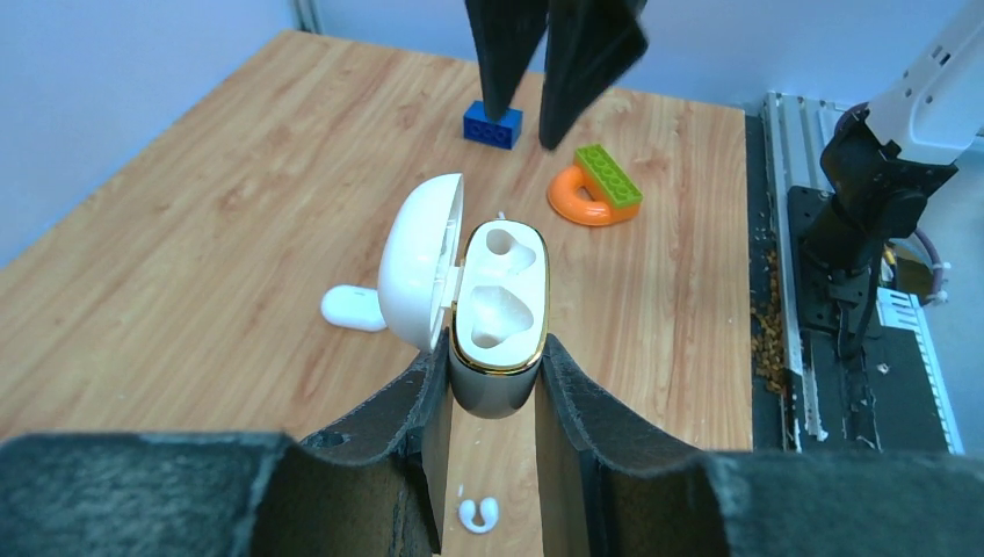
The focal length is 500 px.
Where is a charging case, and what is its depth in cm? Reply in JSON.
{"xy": [501, 304], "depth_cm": 11.7}
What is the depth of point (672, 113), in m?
0.676
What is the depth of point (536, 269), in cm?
12.6
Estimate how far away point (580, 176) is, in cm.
56.2
